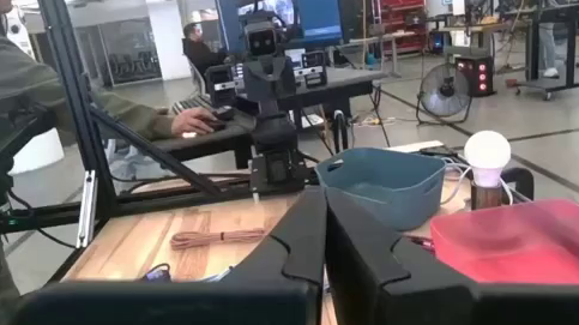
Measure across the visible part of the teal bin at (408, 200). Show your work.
Actual size ≈ 21.4 cm
Opposite edges: (320, 180), (440, 196)
Size in pixels = √((440 − 320)² + (196 − 180)²) = 121 px
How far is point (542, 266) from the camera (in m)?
0.480
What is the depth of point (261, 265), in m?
0.063
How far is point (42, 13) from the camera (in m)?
0.684
